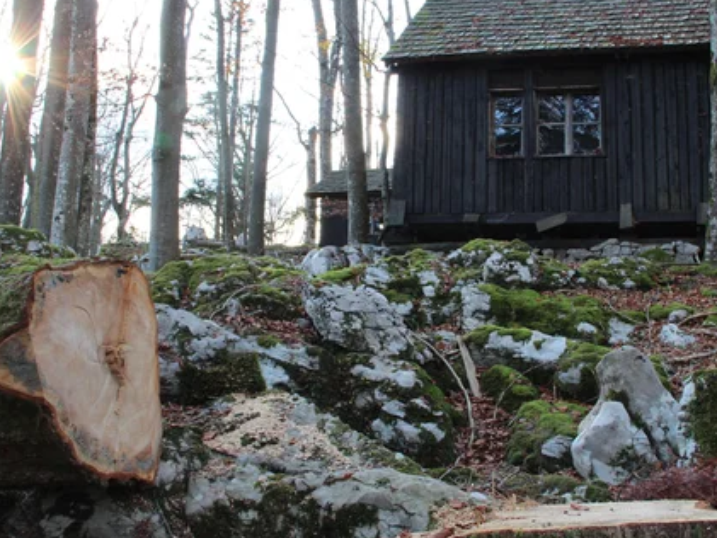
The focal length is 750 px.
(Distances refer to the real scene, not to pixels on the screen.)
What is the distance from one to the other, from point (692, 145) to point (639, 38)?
2.20 m

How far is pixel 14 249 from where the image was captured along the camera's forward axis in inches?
359

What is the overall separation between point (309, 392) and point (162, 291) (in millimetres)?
2796

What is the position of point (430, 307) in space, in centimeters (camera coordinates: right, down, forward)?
(83, 44, 858)

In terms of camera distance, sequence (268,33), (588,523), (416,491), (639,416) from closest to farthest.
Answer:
(588,523) → (416,491) → (639,416) → (268,33)

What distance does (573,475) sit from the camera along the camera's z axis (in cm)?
478

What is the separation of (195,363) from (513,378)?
282 cm

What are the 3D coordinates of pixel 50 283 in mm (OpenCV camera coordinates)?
(-1367, 66, 3477)

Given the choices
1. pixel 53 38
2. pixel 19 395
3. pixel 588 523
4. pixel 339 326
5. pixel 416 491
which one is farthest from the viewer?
pixel 53 38

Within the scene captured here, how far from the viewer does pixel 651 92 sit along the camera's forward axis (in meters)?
13.5

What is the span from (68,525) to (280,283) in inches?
177

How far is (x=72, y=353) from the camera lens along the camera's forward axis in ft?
11.5

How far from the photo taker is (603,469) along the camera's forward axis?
4.69 metres

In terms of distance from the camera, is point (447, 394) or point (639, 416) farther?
point (447, 394)

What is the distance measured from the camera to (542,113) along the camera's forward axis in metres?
14.2

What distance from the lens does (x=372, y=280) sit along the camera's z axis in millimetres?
9040

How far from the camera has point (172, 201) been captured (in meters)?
9.93

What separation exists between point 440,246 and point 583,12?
5681 millimetres

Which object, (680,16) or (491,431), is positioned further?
(680,16)

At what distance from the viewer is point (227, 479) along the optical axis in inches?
162

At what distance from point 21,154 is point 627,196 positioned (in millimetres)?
10760

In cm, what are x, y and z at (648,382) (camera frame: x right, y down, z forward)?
(206, 81, 519)

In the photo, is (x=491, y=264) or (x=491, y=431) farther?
(x=491, y=264)
